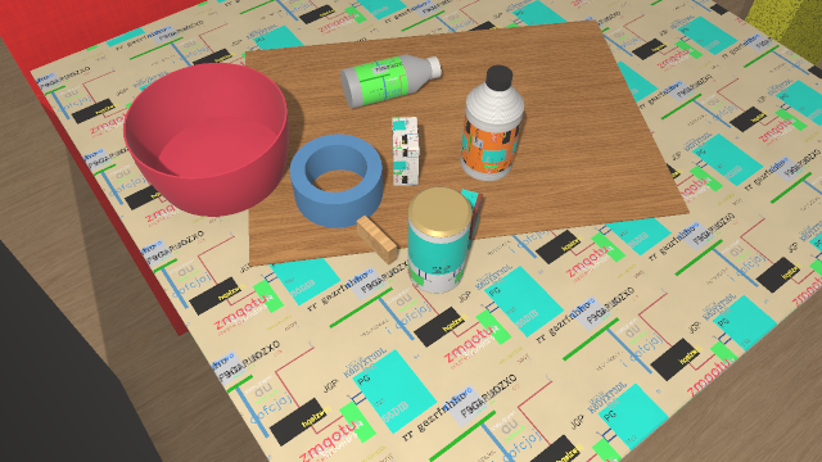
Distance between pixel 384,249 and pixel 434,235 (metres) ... 0.113
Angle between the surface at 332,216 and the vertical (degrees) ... 0
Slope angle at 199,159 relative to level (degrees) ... 0
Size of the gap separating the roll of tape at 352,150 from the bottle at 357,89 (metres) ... 0.079
